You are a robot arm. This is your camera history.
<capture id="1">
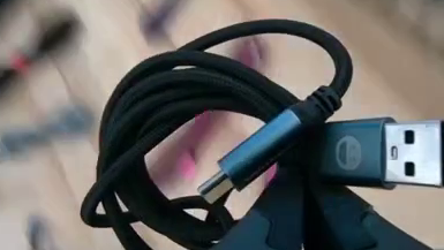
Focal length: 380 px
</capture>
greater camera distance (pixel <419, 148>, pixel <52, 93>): Pixel <52, 93>.
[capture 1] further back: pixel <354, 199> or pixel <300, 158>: Pixel <300, 158>.
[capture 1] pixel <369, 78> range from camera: 276 mm.
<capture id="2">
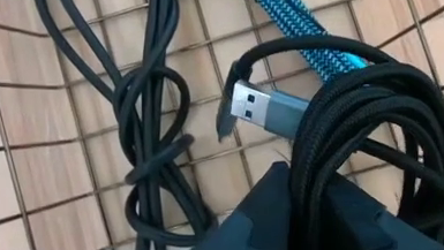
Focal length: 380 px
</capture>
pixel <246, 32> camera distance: 192 mm.
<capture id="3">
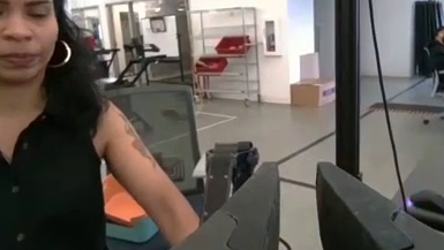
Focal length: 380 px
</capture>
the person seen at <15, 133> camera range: 664 mm.
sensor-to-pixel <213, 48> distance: 6307 mm.
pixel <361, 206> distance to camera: 74 mm.
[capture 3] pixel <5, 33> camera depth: 573 mm.
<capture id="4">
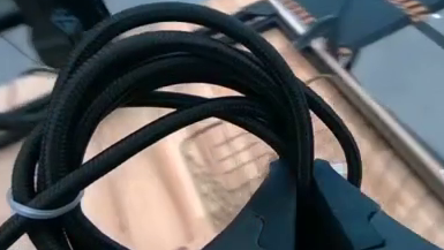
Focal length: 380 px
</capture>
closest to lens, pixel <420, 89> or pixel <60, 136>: Pixel <60, 136>.
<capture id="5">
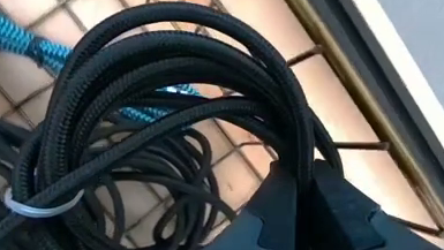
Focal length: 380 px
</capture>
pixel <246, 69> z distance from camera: 99 mm.
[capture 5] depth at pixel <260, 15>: 203 mm.
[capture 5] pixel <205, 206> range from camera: 201 mm.
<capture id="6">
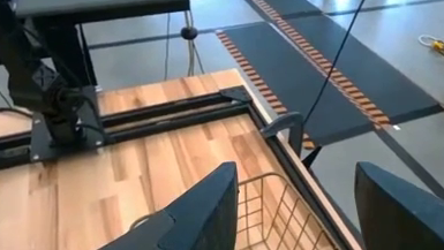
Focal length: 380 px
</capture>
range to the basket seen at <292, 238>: 591 mm.
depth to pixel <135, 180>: 698 mm.
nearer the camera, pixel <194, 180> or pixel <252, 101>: Pixel <194, 180>.
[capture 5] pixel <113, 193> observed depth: 191 mm.
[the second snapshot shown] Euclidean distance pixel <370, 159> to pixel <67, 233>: 157 mm.
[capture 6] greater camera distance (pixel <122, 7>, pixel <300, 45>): Pixel <300, 45>.
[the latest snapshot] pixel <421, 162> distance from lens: 1837 mm.
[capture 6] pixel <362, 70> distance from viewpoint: 2514 mm.
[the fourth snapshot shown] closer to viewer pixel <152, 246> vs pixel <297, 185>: Pixel <297, 185>.
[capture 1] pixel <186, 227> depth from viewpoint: 123 mm.
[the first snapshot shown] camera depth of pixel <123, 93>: 125 mm.
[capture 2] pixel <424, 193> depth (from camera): 109 mm.
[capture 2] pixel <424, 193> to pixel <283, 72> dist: 98 mm.
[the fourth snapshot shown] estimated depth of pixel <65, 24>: 609 mm.
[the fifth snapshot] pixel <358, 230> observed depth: 65 mm.
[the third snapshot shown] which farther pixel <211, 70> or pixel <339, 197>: Pixel <211, 70>.
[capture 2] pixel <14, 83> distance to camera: 208 mm.
